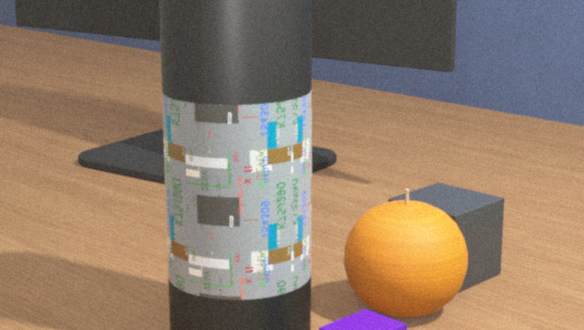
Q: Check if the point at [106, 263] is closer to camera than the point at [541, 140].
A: Yes
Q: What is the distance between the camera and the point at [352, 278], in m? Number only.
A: 0.695
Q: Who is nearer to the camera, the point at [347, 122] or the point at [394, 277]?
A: point at [394, 277]
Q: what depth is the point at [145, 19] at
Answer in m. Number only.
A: 1.089
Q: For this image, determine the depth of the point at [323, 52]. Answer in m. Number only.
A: 0.975
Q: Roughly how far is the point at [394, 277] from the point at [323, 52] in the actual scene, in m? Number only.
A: 0.348
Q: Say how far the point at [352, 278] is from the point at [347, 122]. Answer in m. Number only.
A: 0.580
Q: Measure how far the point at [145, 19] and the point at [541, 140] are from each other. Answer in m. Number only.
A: 0.438
